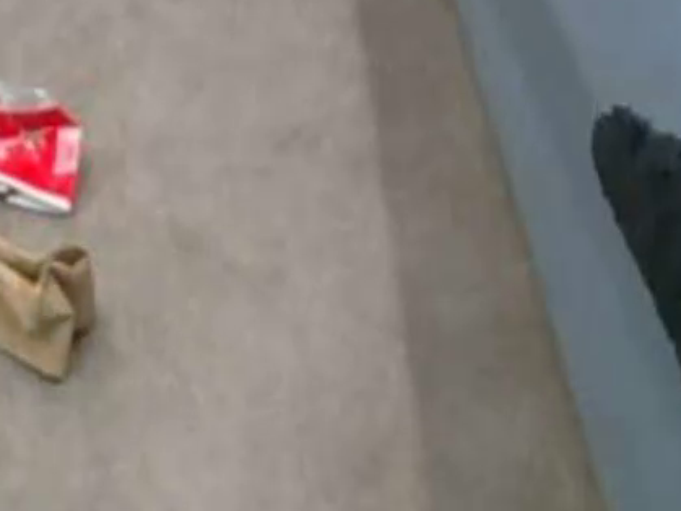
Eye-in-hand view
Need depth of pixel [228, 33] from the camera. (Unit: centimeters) roughly 96 cm
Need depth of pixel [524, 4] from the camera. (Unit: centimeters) roughly 63 cm
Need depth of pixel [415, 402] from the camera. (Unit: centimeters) roughly 62 cm
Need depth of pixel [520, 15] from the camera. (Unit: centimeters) roughly 64 cm
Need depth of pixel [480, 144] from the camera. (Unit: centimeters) roughly 84 cm
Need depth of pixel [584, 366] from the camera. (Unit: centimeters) roughly 55 cm
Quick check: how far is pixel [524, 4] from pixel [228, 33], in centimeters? roughly 44 cm
